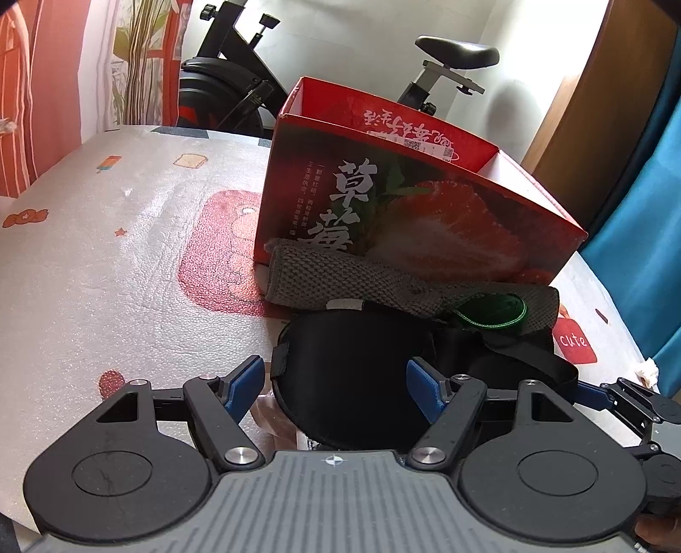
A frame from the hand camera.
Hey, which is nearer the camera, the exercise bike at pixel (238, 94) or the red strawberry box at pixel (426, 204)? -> The red strawberry box
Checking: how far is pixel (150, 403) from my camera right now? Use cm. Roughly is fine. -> 8 cm
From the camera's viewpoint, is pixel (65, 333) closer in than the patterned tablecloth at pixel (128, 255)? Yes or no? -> Yes
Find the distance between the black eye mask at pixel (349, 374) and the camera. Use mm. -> 161 mm
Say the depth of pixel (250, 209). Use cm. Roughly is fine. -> 32 cm
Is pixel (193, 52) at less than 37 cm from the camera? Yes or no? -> No
